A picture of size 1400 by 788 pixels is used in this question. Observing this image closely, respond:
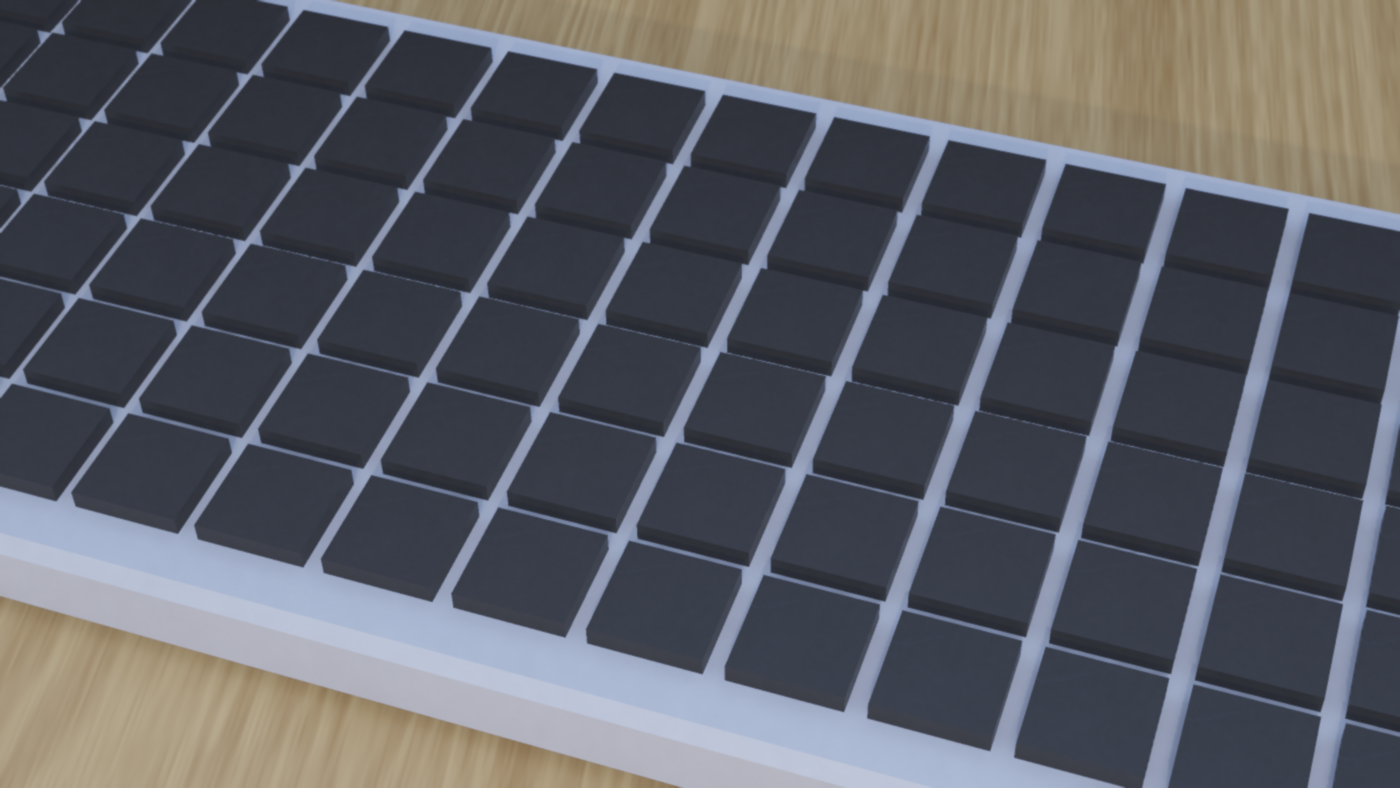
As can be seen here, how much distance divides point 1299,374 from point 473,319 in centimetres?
12.0

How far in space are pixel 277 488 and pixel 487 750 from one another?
0.047 meters

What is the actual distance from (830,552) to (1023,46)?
0.458ft

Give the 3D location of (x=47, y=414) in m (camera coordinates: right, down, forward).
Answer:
(-0.093, 0.003, 0.325)

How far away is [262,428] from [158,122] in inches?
2.92

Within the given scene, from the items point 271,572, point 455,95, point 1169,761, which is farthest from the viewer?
point 455,95

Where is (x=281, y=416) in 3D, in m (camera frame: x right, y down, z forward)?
(-0.059, 0.003, 0.324)

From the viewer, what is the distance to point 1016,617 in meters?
0.296

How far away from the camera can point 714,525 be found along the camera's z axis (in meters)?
0.308

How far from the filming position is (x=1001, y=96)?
39.9 cm

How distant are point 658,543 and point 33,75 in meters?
0.146

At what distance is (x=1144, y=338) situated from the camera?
1.090 feet

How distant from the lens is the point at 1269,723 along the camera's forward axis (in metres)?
0.284

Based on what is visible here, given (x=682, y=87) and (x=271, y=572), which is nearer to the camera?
(x=271, y=572)

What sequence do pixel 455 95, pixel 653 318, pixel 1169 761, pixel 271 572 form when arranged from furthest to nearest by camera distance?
1. pixel 455 95
2. pixel 653 318
3. pixel 271 572
4. pixel 1169 761

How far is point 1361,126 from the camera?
39.2 cm

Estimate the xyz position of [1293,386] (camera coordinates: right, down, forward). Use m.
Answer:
(0.084, -0.001, 0.325)

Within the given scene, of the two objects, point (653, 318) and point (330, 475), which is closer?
point (330, 475)

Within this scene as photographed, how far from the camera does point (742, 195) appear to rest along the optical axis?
1.167 feet

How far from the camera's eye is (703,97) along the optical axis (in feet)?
1.227

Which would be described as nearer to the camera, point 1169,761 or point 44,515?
point 1169,761

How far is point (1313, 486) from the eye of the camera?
31.5 centimetres

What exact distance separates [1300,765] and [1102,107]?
0.496 feet
